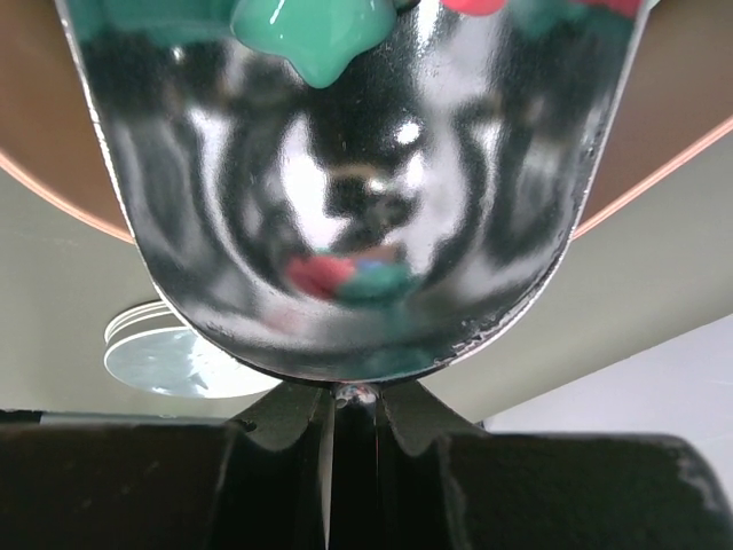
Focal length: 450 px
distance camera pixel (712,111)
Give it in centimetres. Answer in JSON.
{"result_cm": 8}
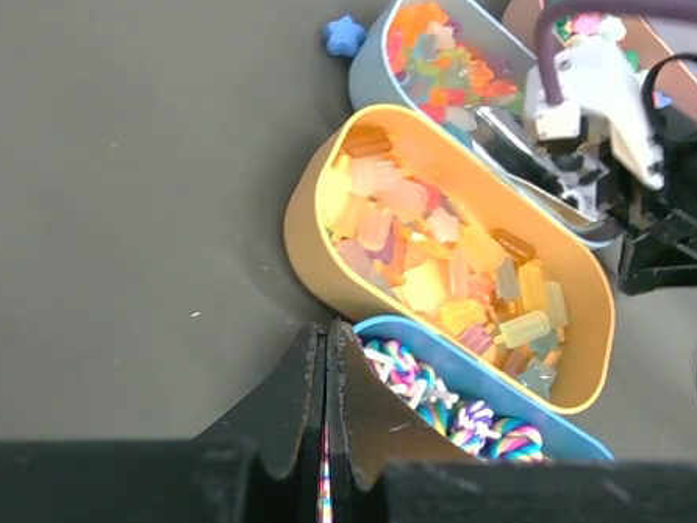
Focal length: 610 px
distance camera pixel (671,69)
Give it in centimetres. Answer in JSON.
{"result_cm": 48}
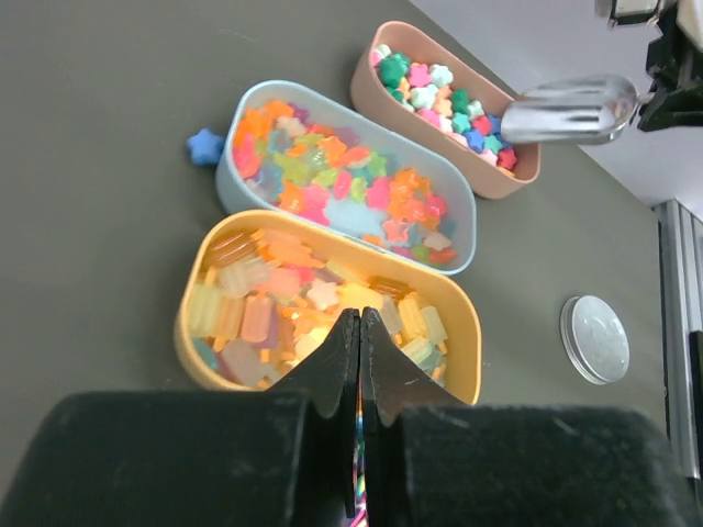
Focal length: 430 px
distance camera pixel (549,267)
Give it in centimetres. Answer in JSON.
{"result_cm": 43}
